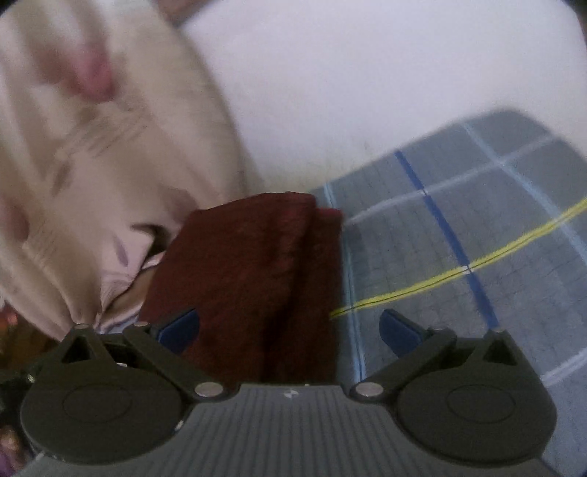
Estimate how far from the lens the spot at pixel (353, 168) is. Somewhere near 36.8 centimetres.
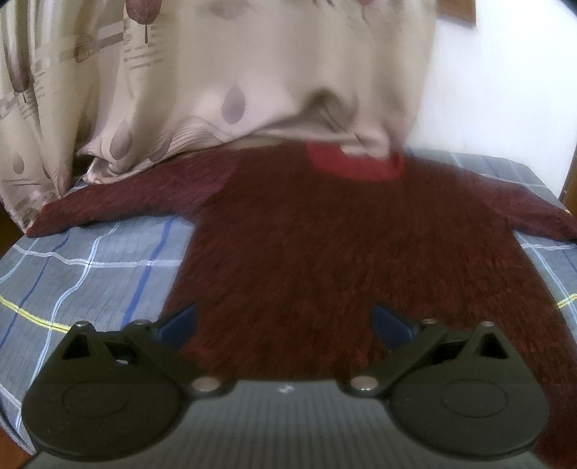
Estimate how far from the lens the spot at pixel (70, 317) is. Somewhere near 22.1 centimetres.
